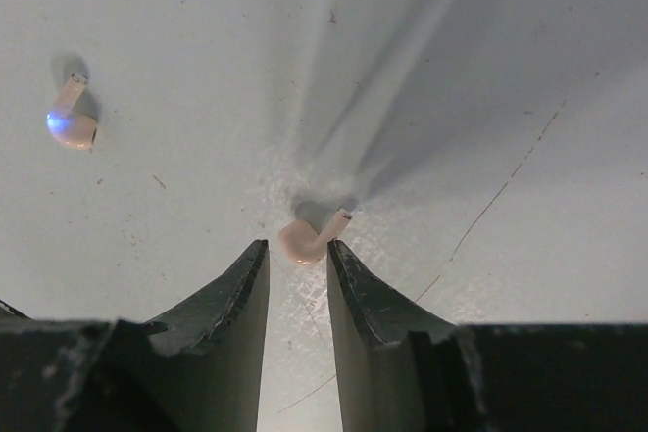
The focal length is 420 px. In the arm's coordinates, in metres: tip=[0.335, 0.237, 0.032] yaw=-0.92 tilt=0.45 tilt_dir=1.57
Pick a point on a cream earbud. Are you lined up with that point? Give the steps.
Cream earbud: pixel (72, 127)
Going straight down, the gripper lands at: (315, 217)
Gap right in the image ≈ -0.099 m
Gap up in the image ≈ 0.027 m
Image right, in the arm's axes = (cos(yaw), sin(yaw)) = (cos(-0.92), sin(-0.92)) = (0.606, -0.796)
Image up, in the arm's axes = (-sin(yaw), cos(yaw)) = (0.796, 0.606)
Move = gap right × image right + gap up × image up = -0.099 × (0.606, -0.796) + 0.027 × (0.796, 0.606) = (-0.039, 0.095) m
Target = tip + move = (0.335, 0.237) + (-0.039, 0.095) = (0.296, 0.332) m
Length of the move = √((-0.039)² + 0.095²) = 0.103 m
Lined up (within 0.02 m)? 0.103 ≥ 0.02, so no
